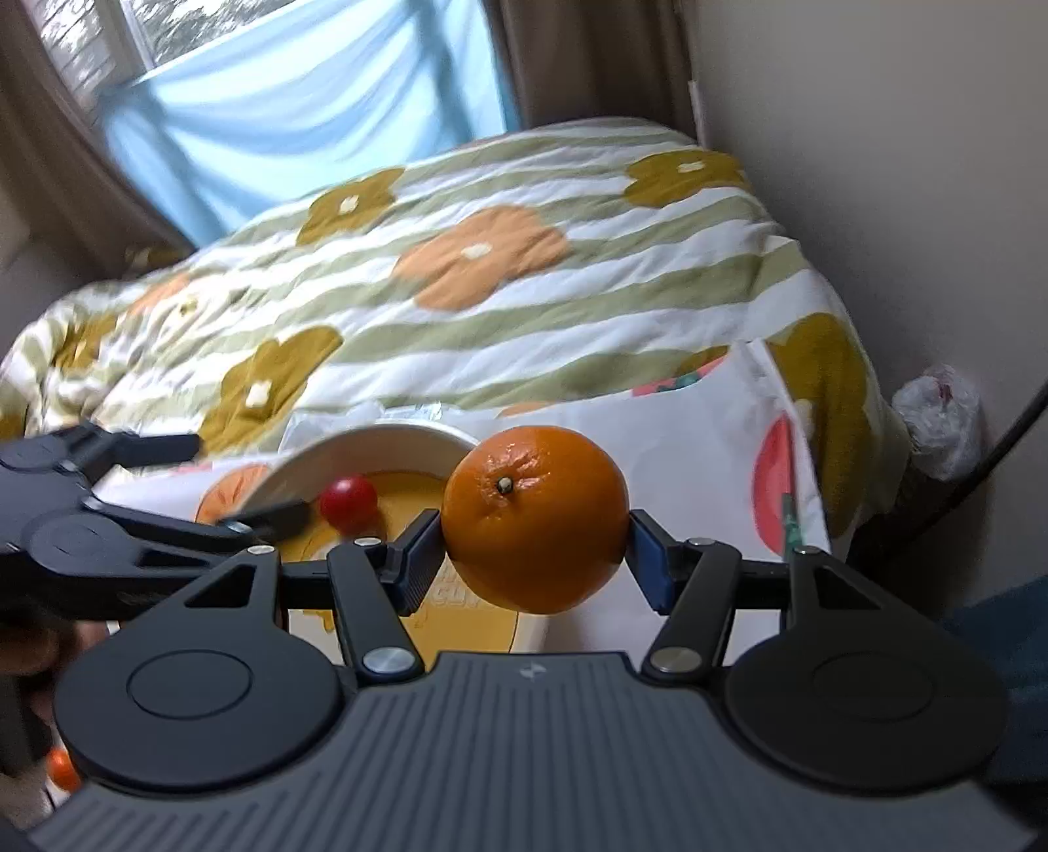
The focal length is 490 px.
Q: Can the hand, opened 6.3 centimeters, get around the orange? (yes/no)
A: Yes
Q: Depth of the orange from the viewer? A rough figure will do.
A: 12 centimeters or so.
